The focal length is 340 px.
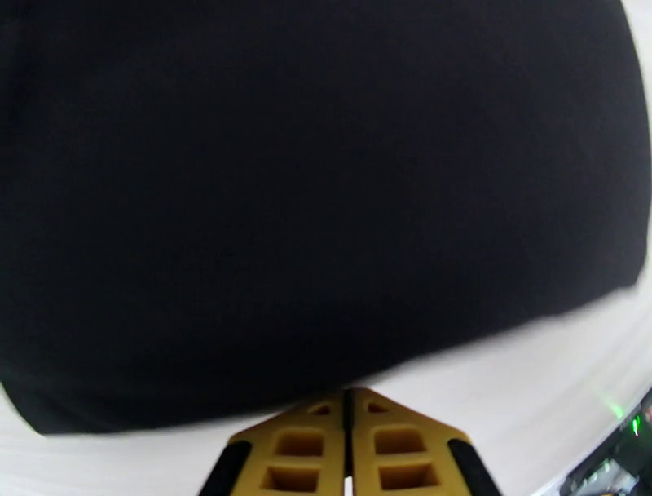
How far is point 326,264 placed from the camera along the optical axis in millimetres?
82

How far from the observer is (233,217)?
0.074 m

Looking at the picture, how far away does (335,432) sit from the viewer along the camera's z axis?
0.066 metres

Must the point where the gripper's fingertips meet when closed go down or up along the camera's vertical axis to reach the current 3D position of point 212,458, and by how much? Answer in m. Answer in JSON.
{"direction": "down", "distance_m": 0.024}

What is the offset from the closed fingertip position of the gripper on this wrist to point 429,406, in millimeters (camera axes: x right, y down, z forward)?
(30, 9, 16)

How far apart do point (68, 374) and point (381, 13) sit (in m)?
0.133

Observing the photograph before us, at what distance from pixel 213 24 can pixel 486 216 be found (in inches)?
3.42

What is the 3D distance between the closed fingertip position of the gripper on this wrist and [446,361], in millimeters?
37

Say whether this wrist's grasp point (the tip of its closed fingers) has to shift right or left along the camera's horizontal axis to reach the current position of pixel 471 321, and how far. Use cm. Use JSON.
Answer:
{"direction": "right", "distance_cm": 4.0}

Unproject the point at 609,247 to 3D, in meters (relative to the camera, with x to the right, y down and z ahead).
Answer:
(0.121, 0.002, 0.114)

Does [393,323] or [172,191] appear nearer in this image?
[172,191]

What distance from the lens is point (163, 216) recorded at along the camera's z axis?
2.75 inches

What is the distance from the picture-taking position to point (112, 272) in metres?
0.069

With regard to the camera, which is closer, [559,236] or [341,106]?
[341,106]

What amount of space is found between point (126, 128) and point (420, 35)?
0.244 ft

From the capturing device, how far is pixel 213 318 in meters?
0.078

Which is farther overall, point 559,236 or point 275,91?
point 559,236

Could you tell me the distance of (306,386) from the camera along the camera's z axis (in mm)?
90

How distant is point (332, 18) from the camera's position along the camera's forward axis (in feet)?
0.221

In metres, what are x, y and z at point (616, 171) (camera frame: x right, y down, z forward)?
(0.120, -0.030, 0.104)

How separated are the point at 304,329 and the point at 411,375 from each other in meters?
0.040

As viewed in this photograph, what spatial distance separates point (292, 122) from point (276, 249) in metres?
0.029

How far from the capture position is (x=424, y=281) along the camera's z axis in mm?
91

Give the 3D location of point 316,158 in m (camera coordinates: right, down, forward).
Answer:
(-0.004, -0.019, 0.075)
